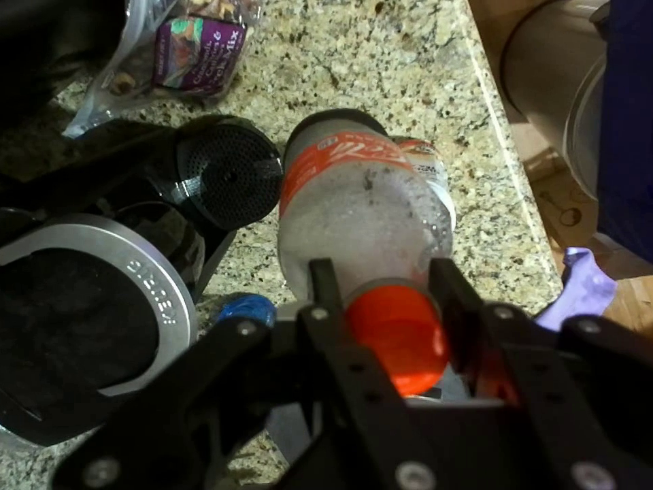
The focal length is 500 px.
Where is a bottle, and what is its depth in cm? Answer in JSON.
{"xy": [365, 218], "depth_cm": 17.6}
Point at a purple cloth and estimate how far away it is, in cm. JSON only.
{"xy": [586, 297], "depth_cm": 61.1}
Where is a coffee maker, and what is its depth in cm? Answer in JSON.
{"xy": [27, 298], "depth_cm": 32.5}
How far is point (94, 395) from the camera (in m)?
0.358
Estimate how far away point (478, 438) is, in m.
0.088
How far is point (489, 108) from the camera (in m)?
0.512
